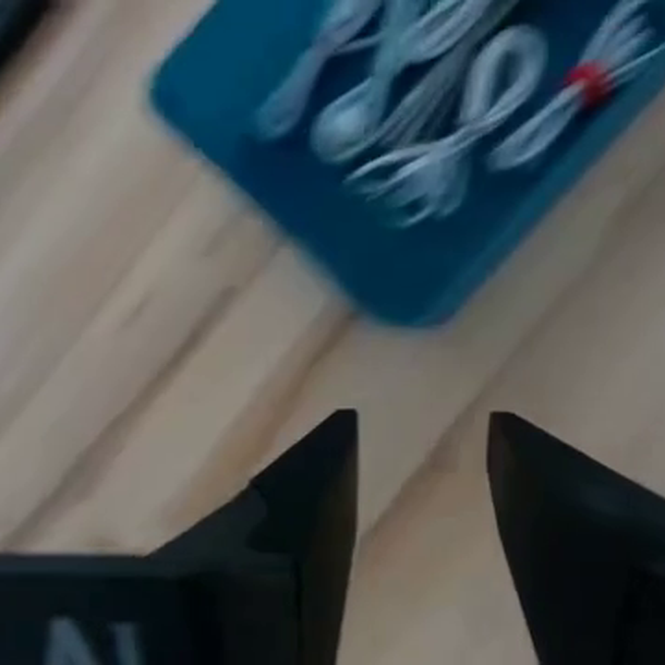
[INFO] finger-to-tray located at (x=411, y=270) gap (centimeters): 20.8
